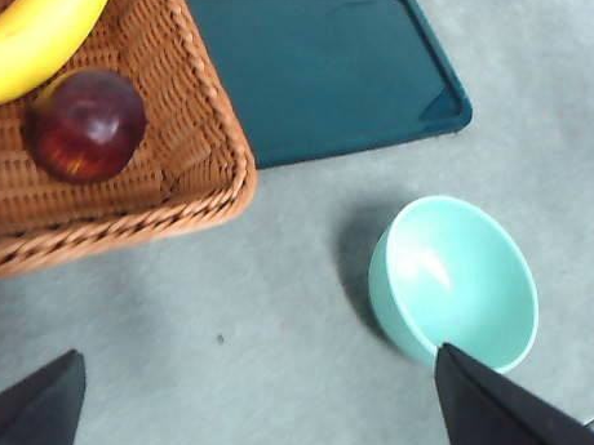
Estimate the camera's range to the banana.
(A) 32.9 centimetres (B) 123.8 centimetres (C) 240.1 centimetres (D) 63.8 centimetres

(A) 32.9 centimetres

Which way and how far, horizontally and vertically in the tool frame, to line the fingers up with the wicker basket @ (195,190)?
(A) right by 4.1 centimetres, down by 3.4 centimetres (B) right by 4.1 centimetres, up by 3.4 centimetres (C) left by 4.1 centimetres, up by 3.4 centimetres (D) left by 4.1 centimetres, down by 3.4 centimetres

(D) left by 4.1 centimetres, down by 3.4 centimetres

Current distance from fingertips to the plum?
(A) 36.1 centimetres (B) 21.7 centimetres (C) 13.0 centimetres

(B) 21.7 centimetres

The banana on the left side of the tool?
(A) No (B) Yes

(B) Yes

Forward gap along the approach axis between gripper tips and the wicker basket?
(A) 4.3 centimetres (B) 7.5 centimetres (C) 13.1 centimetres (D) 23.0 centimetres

(D) 23.0 centimetres

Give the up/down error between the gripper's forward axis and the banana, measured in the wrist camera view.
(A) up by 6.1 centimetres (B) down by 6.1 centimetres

(A) up by 6.1 centimetres

